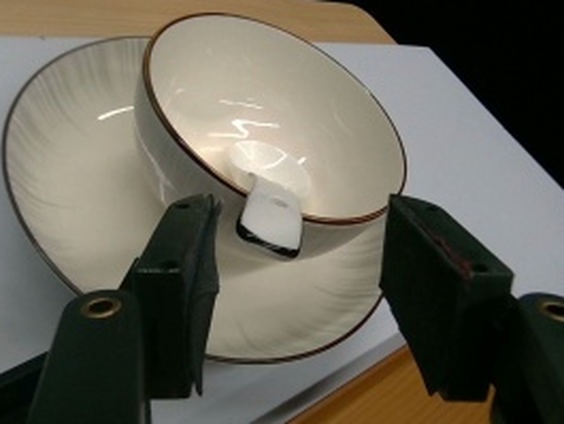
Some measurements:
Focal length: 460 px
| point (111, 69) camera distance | 26 centimetres |
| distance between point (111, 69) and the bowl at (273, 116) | 10 centimetres |
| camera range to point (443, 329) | 8 centimetres |
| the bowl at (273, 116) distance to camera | 26 centimetres |
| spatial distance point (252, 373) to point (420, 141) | 26 centimetres |
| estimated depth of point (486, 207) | 36 centimetres |
